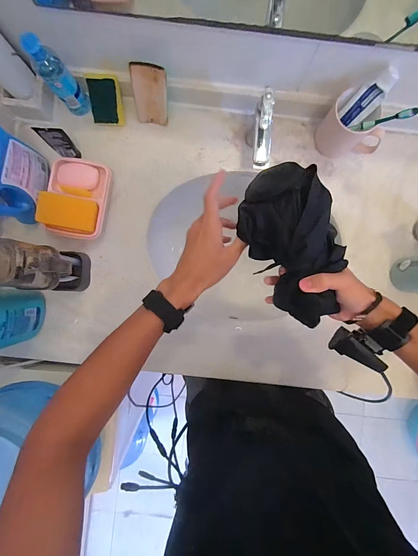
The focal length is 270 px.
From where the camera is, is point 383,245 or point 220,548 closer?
point 220,548

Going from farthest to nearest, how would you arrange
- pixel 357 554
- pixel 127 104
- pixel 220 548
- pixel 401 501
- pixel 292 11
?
pixel 401 501
pixel 292 11
pixel 127 104
pixel 220 548
pixel 357 554

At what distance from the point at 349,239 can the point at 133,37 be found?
56.4 cm

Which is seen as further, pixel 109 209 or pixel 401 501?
pixel 401 501

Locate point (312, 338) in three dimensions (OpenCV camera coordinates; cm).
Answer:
(22.2, 13.0, 58.5)

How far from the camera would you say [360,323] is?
0.387 meters

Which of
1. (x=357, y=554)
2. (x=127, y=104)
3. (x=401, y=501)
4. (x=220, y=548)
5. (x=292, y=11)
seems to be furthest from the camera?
(x=401, y=501)

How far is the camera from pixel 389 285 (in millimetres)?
587

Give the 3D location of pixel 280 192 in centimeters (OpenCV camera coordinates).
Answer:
(8.3, -9.9, 31.6)

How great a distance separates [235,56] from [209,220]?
457mm

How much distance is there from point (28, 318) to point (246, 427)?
44.5 cm

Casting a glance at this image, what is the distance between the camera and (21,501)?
23.3 centimetres

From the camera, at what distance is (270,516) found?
1.048 feet

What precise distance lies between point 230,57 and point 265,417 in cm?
71.4

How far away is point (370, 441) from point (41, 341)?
5.346 feet

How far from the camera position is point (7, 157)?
0.454 metres

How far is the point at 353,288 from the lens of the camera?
342mm

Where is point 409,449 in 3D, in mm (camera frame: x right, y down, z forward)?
(1016, 871, 1389)

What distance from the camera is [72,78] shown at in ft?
1.690

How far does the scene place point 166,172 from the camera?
58.8cm

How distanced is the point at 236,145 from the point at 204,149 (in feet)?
0.234

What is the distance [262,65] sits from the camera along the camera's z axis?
585 millimetres
